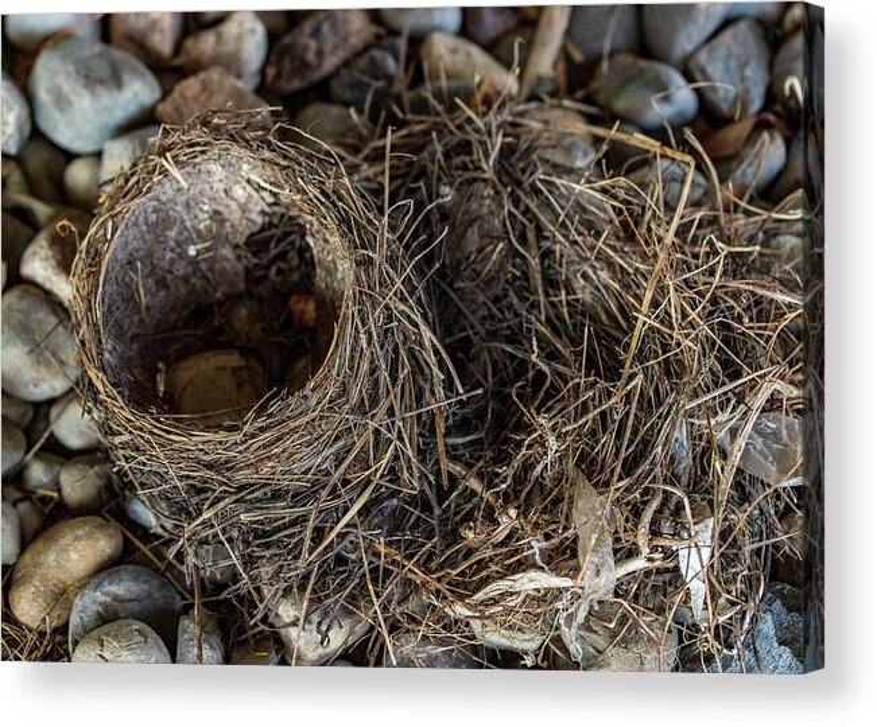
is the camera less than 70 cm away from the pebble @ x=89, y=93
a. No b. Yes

b

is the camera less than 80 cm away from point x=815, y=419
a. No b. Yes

b

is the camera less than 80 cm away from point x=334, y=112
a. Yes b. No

a

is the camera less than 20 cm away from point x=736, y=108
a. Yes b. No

b

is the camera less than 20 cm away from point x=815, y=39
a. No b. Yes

a

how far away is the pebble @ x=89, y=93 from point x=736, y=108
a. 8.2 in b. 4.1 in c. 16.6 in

a

